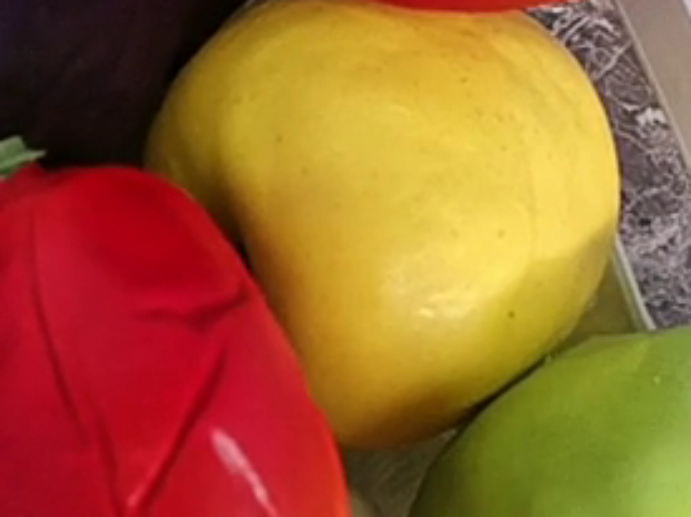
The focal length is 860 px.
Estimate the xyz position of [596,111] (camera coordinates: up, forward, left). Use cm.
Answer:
(2.2, 12.9, -3.9)

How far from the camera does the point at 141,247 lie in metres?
0.074

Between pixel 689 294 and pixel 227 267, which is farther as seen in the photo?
pixel 689 294

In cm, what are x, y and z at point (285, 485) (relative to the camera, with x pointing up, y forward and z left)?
(-1.9, 7.0, 0.5)

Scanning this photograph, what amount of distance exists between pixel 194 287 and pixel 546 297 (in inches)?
2.25

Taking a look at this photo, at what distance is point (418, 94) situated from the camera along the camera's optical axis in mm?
109

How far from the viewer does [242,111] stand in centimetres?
11.2

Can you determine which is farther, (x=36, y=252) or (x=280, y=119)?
(x=280, y=119)

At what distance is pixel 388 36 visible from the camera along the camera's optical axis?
111mm

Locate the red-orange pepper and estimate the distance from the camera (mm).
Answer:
[124,510], 63 mm

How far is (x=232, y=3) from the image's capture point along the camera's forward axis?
119 millimetres

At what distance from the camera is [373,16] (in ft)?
0.369

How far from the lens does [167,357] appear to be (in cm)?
6.8

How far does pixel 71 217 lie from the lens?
0.239 feet

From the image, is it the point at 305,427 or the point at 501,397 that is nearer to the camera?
the point at 305,427

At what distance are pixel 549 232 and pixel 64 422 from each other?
7.2 centimetres

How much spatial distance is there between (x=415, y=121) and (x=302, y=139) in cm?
1.4
